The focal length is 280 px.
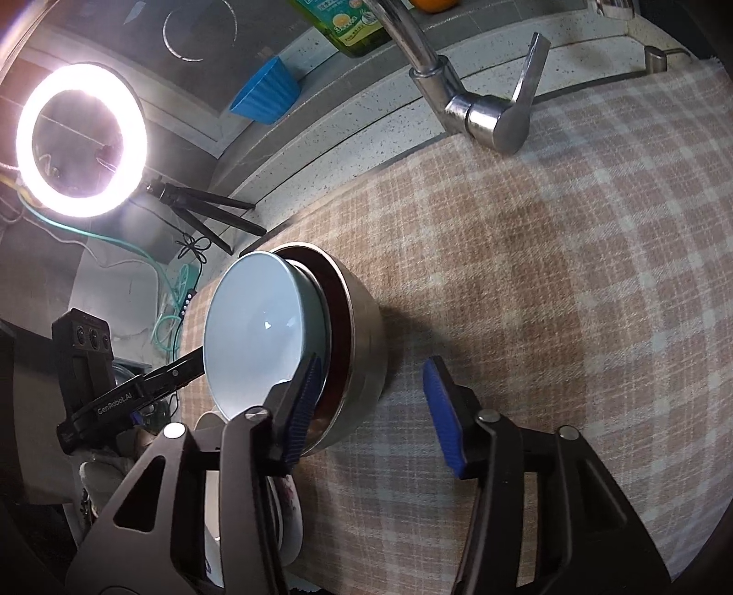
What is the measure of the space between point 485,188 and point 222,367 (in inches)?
8.83

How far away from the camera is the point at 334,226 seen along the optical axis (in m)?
0.28

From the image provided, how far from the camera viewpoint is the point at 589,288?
13.1 centimetres

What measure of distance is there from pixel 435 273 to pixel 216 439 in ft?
0.56

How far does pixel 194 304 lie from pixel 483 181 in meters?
0.51

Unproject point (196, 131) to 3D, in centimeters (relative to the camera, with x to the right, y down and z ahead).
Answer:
(-34.9, -32.2, 42.9)

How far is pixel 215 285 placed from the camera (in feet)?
1.40

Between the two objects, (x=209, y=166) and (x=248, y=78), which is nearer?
(x=248, y=78)

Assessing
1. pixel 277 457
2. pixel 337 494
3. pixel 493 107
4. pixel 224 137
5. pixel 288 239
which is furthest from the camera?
pixel 224 137

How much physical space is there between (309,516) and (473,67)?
1.755ft

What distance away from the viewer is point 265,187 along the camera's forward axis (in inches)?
17.63

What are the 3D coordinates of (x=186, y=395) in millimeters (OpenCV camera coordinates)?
(-324, 189, 403)

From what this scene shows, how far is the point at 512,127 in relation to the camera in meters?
0.16

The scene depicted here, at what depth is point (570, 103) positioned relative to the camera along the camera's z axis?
156 mm

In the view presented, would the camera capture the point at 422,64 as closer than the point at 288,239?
Yes

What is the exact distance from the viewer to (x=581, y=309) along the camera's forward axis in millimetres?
132

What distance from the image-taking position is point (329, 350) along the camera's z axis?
0.449 feet
